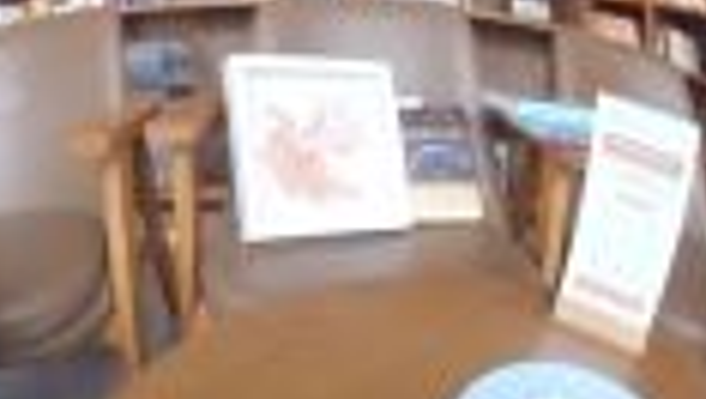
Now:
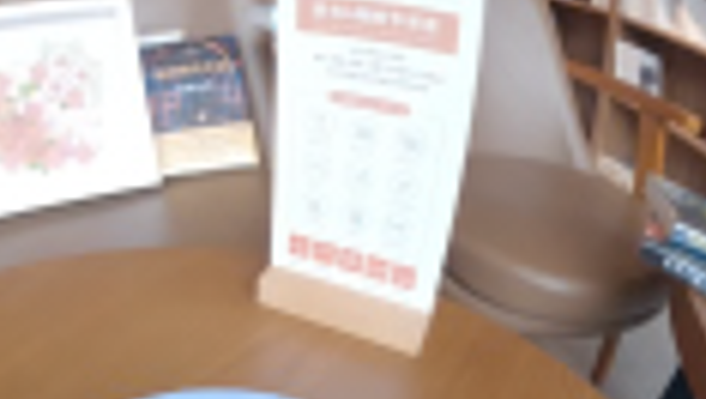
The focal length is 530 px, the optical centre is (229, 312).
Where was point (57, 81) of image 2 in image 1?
[333, 129]
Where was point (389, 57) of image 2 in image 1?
[648, 178]
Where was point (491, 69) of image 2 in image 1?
hidden
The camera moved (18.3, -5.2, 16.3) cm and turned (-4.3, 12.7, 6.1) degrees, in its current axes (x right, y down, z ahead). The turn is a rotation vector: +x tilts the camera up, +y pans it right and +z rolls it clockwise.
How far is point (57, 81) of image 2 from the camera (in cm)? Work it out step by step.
Match in image 1: (333, 129)
Lens distortion: too large to triangulate
Estimated depth ~ 62.7 cm
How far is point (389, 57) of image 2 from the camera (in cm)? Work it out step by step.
Match in image 1: (648, 178)
Lens distortion: too large to triangulate
Estimated depth ~ 22.1 cm
